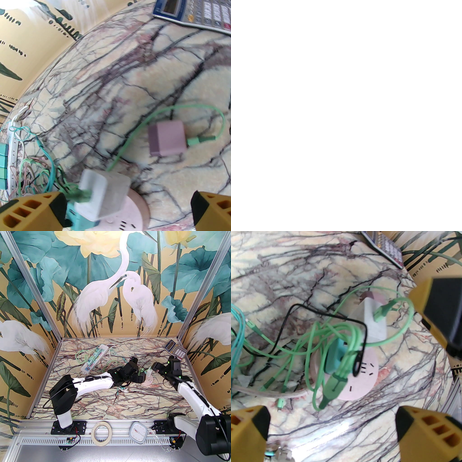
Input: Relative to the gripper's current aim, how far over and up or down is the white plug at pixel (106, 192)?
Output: Left: 26 millimetres, down: 41 millimetres.
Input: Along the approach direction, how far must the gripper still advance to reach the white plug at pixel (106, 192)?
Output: 28 millimetres.
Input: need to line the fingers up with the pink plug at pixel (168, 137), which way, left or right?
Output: Right.
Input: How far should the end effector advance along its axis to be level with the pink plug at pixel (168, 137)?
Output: 88 millimetres.
